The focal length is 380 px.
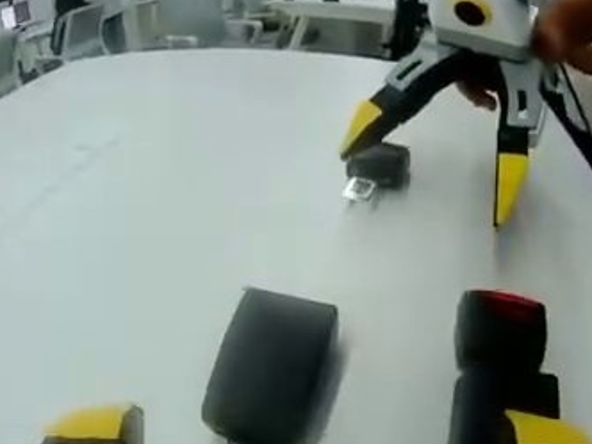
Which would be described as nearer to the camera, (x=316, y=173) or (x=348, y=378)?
(x=348, y=378)

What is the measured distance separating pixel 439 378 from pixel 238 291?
13.1 cm

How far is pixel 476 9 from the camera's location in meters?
0.214

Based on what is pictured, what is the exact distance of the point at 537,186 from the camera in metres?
0.334

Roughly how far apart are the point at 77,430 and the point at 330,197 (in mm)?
262

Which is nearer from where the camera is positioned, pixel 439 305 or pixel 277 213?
pixel 439 305

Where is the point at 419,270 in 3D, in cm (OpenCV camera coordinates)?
(8.4, 3.2, 24.5)

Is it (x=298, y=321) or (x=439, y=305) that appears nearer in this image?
(x=298, y=321)

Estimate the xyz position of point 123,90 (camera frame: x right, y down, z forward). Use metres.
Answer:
(-0.302, -0.232, 0.585)

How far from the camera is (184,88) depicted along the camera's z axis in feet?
1.853

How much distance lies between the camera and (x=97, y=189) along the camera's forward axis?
1.085 ft

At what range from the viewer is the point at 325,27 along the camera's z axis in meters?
2.741

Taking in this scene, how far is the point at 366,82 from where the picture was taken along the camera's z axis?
1.884 feet

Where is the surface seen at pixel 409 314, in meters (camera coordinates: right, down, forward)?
(0.068, 0.056, 0.215)

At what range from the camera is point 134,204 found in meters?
0.308

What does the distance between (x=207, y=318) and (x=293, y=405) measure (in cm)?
8.6

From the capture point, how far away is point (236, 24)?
2.627m

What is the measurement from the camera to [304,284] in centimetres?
23.6

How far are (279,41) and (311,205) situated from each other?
2529 mm

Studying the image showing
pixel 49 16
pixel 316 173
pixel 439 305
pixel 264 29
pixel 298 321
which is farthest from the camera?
pixel 49 16

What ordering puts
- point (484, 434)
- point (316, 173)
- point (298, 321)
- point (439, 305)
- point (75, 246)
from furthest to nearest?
point (316, 173)
point (75, 246)
point (439, 305)
point (298, 321)
point (484, 434)

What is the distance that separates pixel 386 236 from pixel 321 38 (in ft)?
9.592

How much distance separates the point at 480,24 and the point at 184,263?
0.271 meters
